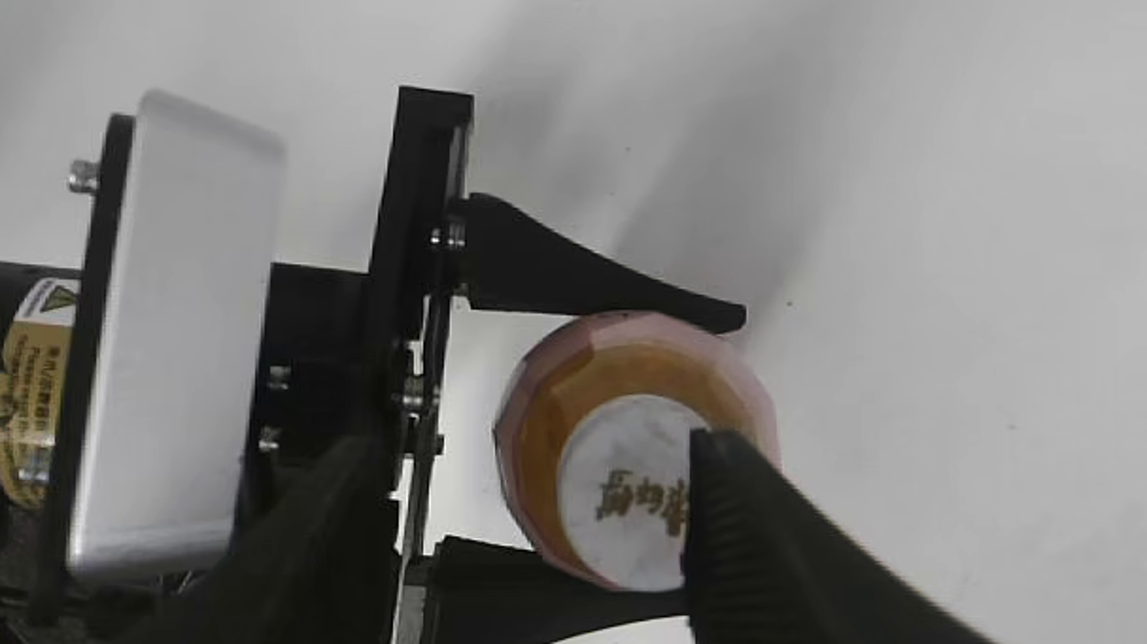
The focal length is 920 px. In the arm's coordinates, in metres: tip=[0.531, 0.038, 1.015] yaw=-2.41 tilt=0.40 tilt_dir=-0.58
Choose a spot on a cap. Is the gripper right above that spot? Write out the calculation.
Cap: at (641, 499)
Where the gripper would land: (551, 464)
Error right in the picture ≈ 0.014 m
Error up in the picture ≈ -0.006 m
Picture right, in the arm's axes = (cos(yaw), sin(yaw)) = (cos(-2.41), sin(-2.41)) = (-0.744, -0.668)
Picture up, in the arm's axes = (-sin(yaw), cos(yaw)) = (0.668, -0.744)
Move = error right × picture right + error up × picture up = 0.014 × (-0.744, -0.668) + (-0.006) × (0.668, -0.744) = (-0.014, -0.005) m
New position = tip + move = (0.531, 0.038) + (-0.014, -0.005) = (0.517, 0.033) m
Distance to move = √((-0.014)² + (-0.005)²) = 0.015 m
Lined up (within 0.02 m)? 0.015 < 0.02, so yes
